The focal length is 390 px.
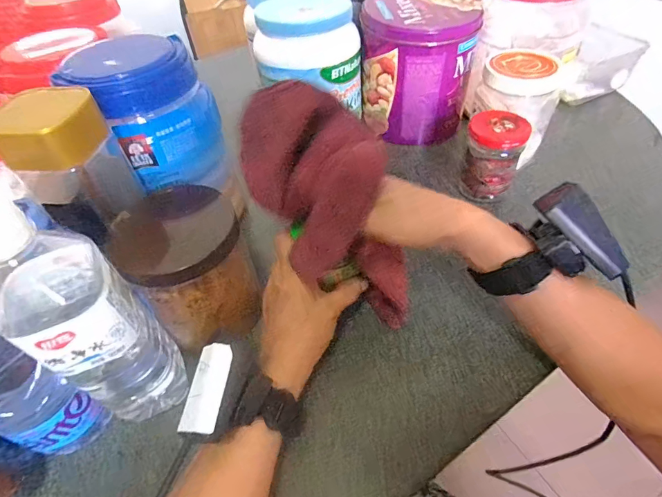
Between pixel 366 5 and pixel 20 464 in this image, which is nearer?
pixel 20 464

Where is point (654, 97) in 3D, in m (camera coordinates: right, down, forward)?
(0.805, -0.373, 0.958)

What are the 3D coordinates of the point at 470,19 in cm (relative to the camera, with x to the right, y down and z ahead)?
(16.8, -27.5, 46.8)

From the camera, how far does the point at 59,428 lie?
28.4 centimetres

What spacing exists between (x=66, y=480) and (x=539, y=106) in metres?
0.599

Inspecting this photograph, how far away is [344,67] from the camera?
0.493m

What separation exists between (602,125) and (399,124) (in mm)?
296

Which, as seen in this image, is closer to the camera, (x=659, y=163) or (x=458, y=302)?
(x=458, y=302)

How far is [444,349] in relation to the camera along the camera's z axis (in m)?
0.350

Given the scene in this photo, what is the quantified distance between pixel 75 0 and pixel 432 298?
0.578m

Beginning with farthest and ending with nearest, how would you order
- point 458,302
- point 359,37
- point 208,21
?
point 208,21 > point 359,37 > point 458,302

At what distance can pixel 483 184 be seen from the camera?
17.84 inches

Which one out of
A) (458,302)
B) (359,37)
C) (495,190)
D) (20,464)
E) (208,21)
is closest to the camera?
(20,464)

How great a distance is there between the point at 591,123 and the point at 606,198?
13.7 cm

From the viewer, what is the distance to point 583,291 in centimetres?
27.7

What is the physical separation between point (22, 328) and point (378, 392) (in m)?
0.257

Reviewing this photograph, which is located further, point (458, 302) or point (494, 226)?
point (458, 302)

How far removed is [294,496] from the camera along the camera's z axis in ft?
0.925

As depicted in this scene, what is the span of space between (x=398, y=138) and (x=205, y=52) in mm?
841

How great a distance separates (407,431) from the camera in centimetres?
30.6

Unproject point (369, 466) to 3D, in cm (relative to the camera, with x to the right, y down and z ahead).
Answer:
(3.0, 16.5, 29.1)

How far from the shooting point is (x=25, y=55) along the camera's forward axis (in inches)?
16.12

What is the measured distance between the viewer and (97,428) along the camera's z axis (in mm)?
321
